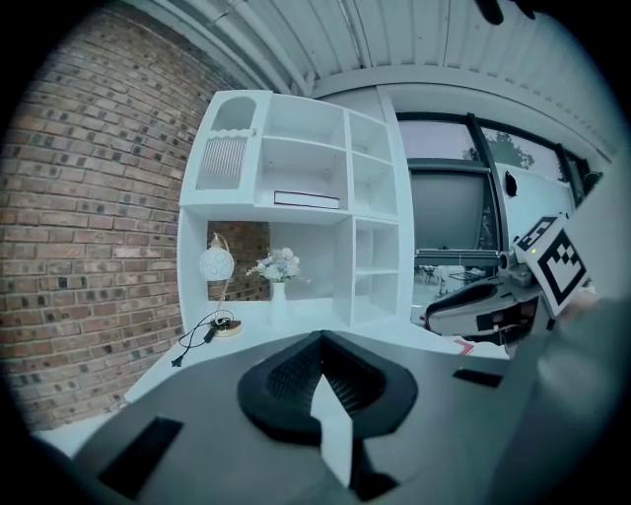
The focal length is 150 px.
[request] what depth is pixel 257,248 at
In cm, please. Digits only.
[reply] 113.1
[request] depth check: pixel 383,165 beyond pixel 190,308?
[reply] Yes.
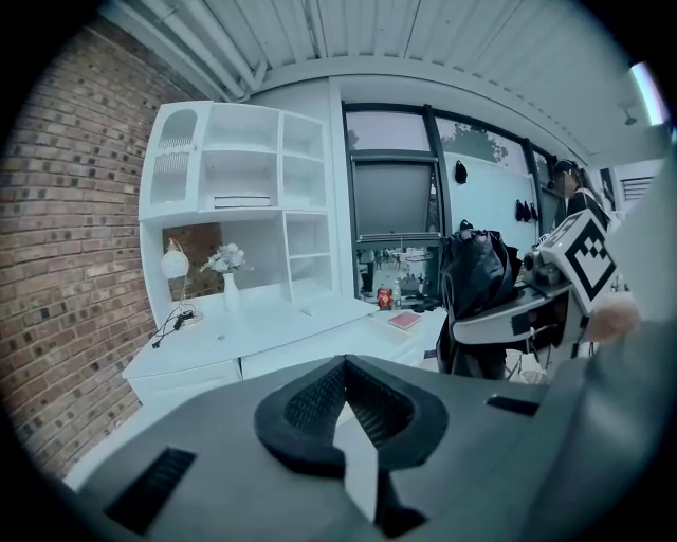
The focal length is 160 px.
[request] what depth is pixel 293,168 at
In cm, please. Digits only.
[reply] 87.3
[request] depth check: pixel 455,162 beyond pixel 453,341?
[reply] Yes.
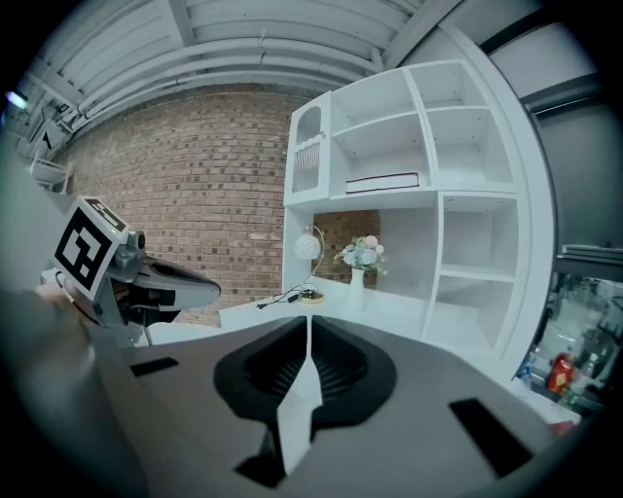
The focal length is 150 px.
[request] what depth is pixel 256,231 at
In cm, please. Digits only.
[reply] 99.7
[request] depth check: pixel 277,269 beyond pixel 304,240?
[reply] Yes.
